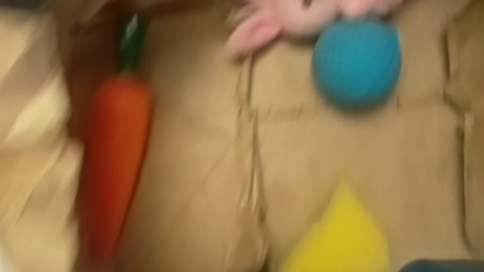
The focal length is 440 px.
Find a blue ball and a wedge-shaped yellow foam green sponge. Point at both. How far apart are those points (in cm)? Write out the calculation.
Blue ball: at (358, 52), depth ~ 19.3 cm
Wedge-shaped yellow foam green sponge: at (344, 251), depth ~ 20.2 cm
Gap in the image plane ~ 9.1 cm
Depth gap = 20.2 - 19.3 = 0.9 cm
Total distance = sqrt(gap in the image plane**2 + depth gap**2) = sqrt(9.1**2 + 0.9**2) = 9.1 cm
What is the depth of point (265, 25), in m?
0.220
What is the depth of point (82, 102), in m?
0.214
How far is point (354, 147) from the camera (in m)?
0.226
